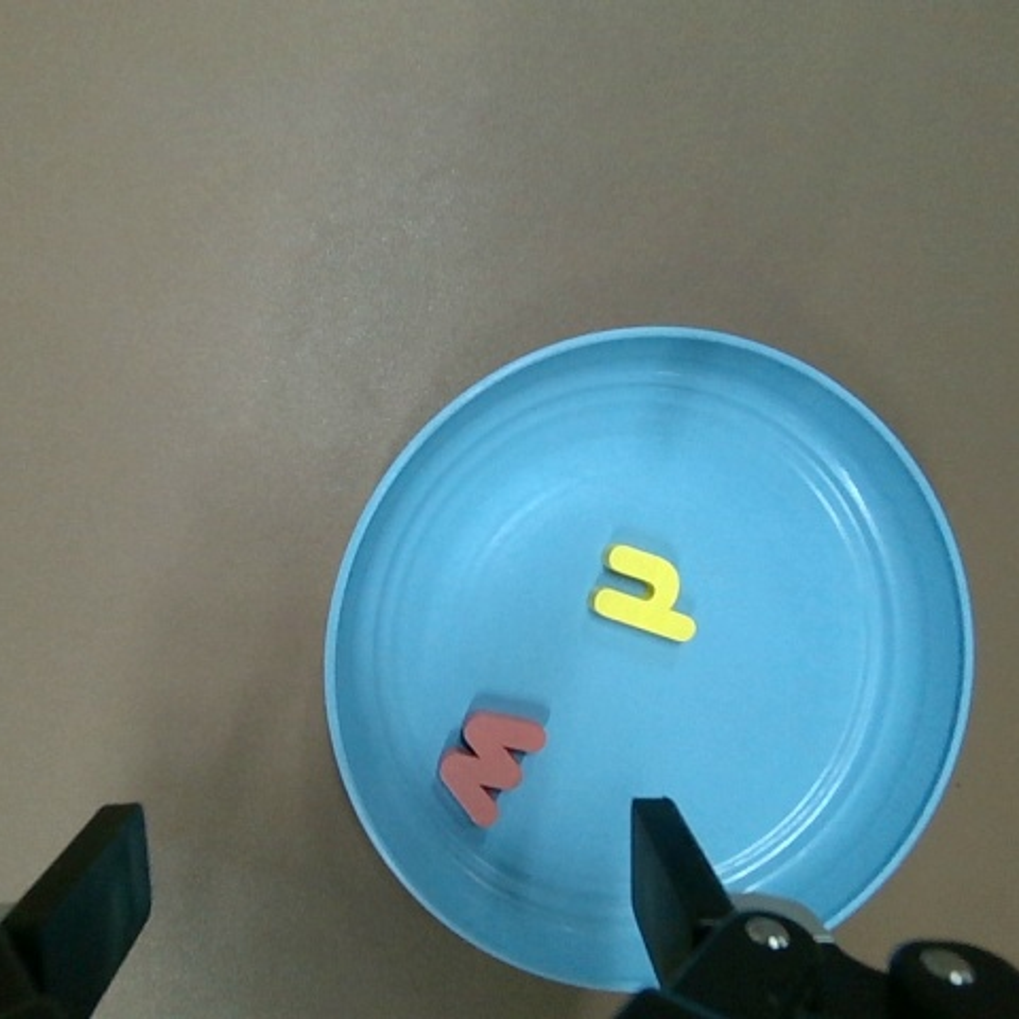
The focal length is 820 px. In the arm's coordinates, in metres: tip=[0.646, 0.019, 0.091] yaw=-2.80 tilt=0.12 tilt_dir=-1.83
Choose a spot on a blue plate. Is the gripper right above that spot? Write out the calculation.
Blue plate: at (803, 727)
Spot straight below the gripper: (388, 703)
Error right in the picture ≈ 0.134 m
Error up in the picture ≈ -0.014 m
Picture right, in the arm's axes = (cos(yaw), sin(yaw)) = (cos(-2.80), sin(-2.80)) = (-0.942, -0.335)
Picture up, in the arm's axes = (-sin(yaw), cos(yaw)) = (0.335, -0.942)
Move = error right × picture right + error up × picture up = 0.134 × (-0.942, -0.335) + (-0.014) × (0.335, -0.942) = (-0.131, -0.032) m
Target = tip + move = (0.646, 0.019) + (-0.131, -0.032) = (0.515, -0.013) m
Distance to move = √((-0.131)² + (-0.032)²) = 0.135 m
Lined up (within 0.02 m)? 0.135 ≥ 0.02, so no
